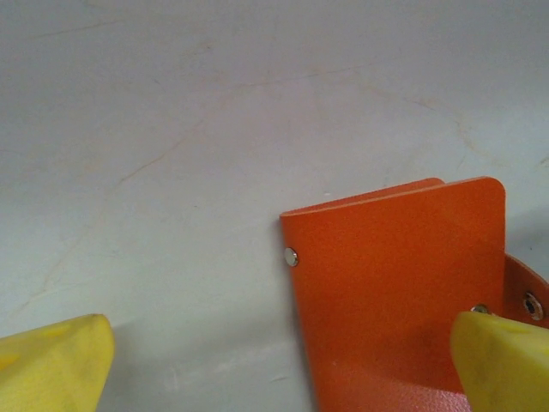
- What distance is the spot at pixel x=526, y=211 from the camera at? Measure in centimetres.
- It's about 14.4 cm away.
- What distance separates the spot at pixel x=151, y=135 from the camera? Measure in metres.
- Its depth is about 0.108 m.
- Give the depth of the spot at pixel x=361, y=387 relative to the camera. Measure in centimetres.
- The spot at pixel x=361, y=387 sits about 11.6 cm away.
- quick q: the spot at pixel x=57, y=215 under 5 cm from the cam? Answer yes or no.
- no
